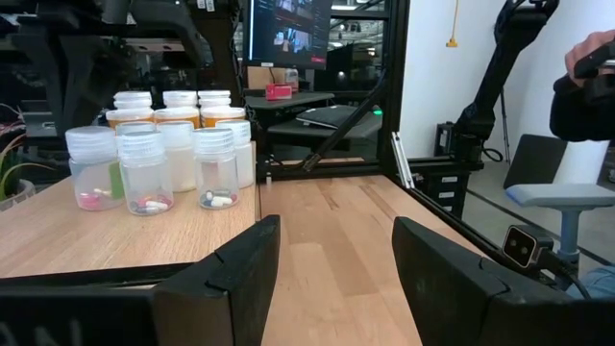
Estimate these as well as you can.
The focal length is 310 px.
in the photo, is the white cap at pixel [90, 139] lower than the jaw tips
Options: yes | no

no

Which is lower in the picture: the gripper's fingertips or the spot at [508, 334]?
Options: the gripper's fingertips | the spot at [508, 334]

the spot at [508, 334]

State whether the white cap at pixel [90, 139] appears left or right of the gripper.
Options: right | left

left

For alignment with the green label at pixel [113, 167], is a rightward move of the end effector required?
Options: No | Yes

No

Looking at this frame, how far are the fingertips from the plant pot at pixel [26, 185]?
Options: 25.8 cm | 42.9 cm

42.9 cm

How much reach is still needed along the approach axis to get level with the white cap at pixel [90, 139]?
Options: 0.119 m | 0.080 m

0.119 m

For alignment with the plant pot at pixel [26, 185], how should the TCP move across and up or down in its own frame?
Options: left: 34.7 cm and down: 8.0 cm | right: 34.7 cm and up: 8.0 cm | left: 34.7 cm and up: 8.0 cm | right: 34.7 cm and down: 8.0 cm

left: 34.7 cm and down: 8.0 cm

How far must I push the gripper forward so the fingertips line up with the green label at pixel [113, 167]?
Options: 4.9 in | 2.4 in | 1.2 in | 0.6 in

4.9 in

